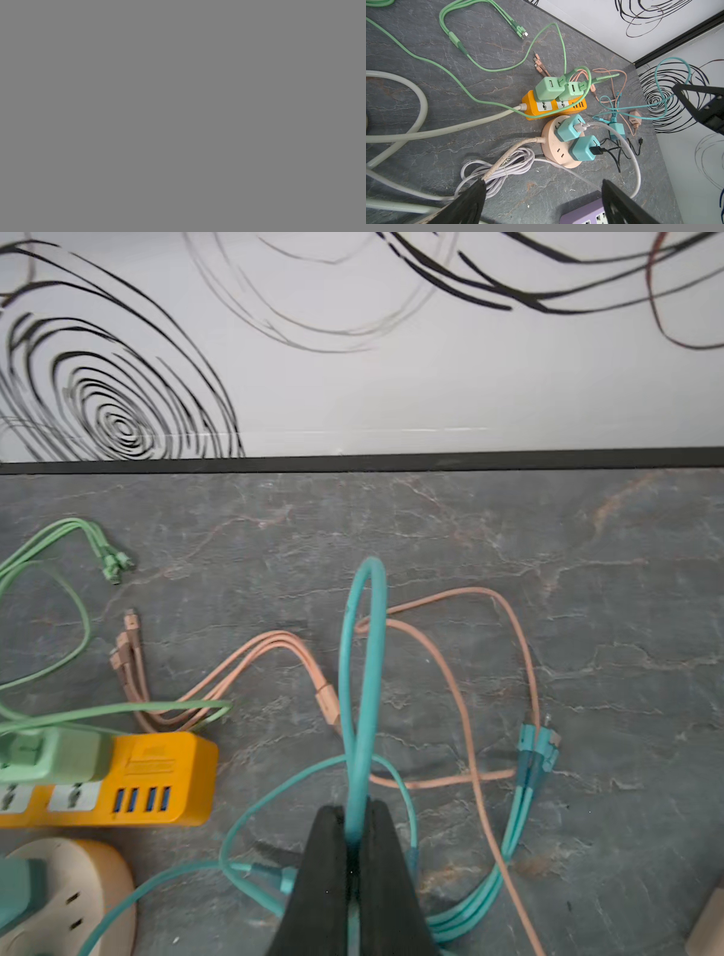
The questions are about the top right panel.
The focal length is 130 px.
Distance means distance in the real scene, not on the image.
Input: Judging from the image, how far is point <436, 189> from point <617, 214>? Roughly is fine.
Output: 203 millimetres
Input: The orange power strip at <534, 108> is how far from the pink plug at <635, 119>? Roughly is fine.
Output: 412 millimetres
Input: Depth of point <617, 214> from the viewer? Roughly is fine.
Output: 78 millimetres
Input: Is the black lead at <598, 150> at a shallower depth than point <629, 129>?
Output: Yes
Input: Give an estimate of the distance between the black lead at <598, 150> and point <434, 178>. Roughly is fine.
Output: 235 millimetres
